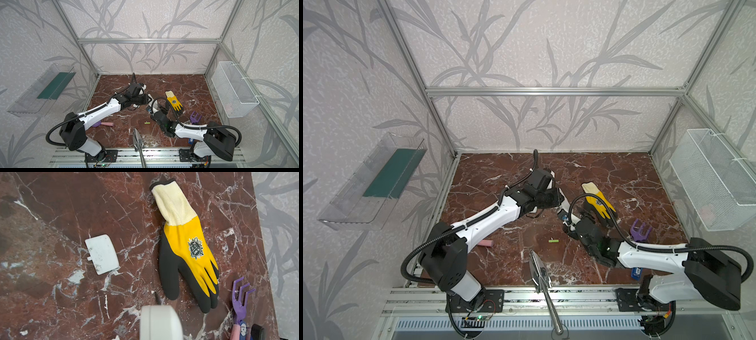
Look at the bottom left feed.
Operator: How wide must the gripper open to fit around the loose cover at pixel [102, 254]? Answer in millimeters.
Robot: 38 mm
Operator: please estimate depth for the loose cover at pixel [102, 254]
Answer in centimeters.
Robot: 24.0 cm
